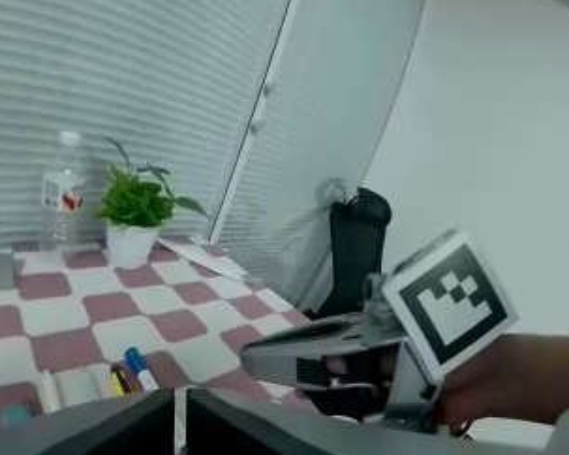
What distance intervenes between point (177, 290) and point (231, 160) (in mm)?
428

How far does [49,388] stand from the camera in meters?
0.195

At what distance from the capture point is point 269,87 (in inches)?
29.31

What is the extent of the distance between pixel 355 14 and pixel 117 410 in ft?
4.205

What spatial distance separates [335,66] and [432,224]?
1018 mm

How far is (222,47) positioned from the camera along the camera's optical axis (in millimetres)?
598

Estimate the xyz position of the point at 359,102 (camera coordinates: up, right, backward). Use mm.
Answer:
(548, 353, -1282)

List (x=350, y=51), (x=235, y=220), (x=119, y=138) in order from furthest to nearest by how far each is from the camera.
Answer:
(x=350, y=51) > (x=235, y=220) > (x=119, y=138)

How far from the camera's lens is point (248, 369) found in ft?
0.699

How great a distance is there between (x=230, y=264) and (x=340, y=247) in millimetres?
874

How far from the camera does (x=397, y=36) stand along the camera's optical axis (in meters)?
1.331

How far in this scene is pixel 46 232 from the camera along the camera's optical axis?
0.352 metres

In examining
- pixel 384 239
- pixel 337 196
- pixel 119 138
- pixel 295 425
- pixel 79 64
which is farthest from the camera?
pixel 384 239

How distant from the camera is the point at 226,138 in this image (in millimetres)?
739

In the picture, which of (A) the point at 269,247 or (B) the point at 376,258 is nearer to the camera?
(A) the point at 269,247

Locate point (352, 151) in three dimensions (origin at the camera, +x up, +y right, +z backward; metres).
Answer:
(0.367, 0.337, -1.441)

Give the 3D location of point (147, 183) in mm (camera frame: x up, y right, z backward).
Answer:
(90, -254, -492)

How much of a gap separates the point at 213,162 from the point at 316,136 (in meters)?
0.513

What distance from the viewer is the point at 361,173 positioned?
1.690m

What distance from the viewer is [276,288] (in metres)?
1.524

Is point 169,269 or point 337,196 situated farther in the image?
point 337,196

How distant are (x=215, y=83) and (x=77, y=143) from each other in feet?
1.254

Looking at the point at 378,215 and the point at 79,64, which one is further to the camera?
the point at 378,215
